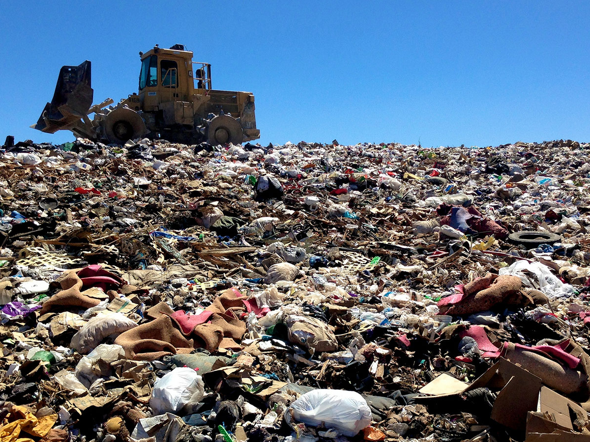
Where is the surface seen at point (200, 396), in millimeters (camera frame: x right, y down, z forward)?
(-533, 988, 2826)

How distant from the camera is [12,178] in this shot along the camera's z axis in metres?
8.01

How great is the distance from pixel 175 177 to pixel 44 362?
624 cm

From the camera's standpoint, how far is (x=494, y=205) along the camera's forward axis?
9.04 m

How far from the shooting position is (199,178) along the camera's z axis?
31.1ft

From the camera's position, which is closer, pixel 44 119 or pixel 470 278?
pixel 470 278

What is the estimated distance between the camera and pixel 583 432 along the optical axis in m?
2.44

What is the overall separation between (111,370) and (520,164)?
38.6 feet

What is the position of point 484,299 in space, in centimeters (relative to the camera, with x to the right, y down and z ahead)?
(152, 63, 397)

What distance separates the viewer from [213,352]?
3479 mm

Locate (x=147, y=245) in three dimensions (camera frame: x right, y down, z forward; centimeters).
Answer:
(-173, 28, 588)

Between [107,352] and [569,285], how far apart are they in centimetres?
415

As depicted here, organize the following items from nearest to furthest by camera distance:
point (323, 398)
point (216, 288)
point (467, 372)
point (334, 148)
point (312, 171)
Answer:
point (323, 398) < point (467, 372) < point (216, 288) < point (312, 171) < point (334, 148)

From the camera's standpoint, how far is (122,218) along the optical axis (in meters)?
6.76

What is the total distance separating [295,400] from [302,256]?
333 centimetres

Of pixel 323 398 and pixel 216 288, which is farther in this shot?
pixel 216 288

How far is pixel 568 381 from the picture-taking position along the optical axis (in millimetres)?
2968

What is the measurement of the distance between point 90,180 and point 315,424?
7115mm

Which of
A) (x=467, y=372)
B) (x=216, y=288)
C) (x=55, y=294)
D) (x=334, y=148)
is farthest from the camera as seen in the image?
(x=334, y=148)

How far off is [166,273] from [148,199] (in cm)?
270

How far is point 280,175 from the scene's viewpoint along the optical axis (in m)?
10.3

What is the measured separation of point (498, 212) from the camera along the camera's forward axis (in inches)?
335

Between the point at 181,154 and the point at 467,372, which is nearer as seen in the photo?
the point at 467,372
